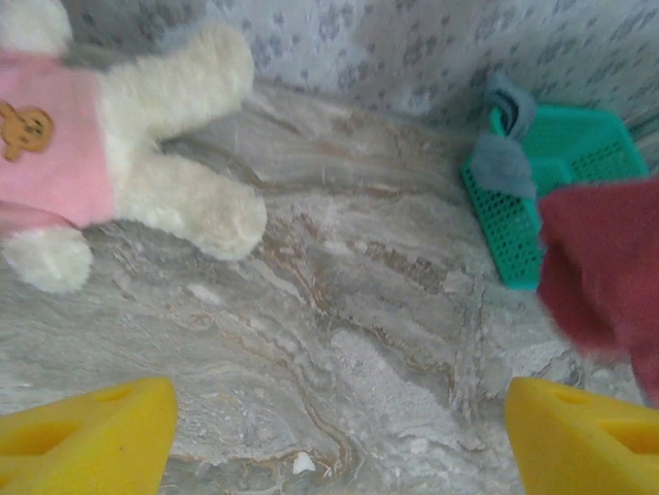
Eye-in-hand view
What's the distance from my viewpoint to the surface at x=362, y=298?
0.453 m.
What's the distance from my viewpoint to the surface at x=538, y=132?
0.608 m.
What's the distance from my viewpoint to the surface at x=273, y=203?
0.439 m.
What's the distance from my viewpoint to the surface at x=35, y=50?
0.289 m.
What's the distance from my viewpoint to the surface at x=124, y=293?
0.343 m.
